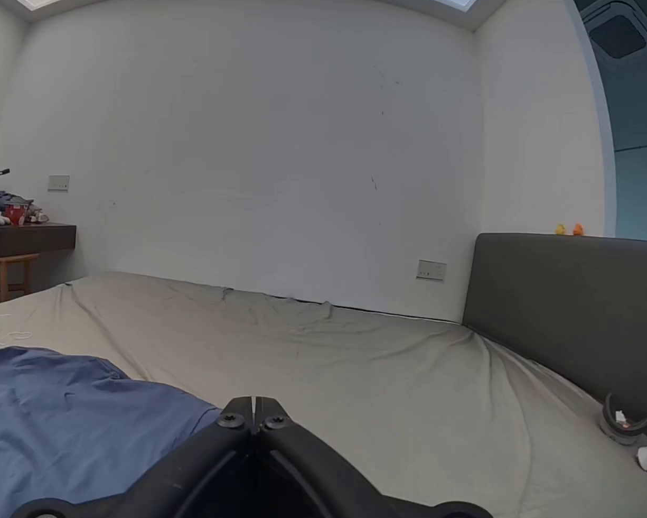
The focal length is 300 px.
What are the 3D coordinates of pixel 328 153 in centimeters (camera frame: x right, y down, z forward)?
(3.8, -52.7, 145.8)

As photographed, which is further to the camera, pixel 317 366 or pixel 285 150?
pixel 285 150

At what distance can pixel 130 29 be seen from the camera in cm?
122.7

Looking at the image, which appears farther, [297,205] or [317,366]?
[297,205]

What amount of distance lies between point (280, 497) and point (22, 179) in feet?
7.385

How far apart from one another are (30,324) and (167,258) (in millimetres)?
886

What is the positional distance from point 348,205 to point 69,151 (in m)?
1.631

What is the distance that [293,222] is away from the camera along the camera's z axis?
146.2 cm

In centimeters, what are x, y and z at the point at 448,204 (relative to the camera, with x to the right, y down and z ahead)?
(68.6, -29.0, 156.2)

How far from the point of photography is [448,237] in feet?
5.164

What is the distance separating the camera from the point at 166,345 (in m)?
0.670

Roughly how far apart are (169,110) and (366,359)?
1500 millimetres

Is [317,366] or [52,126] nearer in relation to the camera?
[317,366]

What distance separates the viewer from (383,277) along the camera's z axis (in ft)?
5.068

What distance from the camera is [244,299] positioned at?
130.7cm

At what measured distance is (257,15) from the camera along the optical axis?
1343mm

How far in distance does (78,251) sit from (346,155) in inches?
61.98

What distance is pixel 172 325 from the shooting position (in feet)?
2.670

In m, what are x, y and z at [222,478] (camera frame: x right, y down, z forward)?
(-0.024, 0.060, 0.064)

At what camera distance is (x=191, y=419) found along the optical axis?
365mm

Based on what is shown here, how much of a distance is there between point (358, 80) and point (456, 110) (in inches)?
23.13
